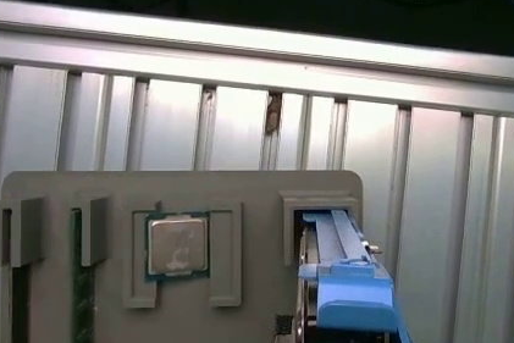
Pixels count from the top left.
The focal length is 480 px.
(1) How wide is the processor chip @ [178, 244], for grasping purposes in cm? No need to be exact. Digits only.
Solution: 3
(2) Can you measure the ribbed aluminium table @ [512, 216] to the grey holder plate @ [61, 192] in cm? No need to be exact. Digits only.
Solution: 27
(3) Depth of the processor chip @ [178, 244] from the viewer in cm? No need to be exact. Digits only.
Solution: 27
